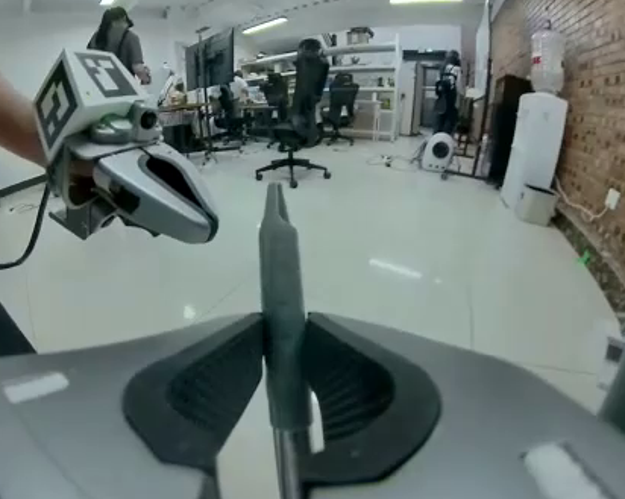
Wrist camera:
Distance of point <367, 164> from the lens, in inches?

95.8 in

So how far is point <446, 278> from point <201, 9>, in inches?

225.6 in

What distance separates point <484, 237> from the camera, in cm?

115.0 cm

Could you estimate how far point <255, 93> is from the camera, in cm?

414.6 cm

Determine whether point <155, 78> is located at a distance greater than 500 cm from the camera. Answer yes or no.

no

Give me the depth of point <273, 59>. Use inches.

158.9 in

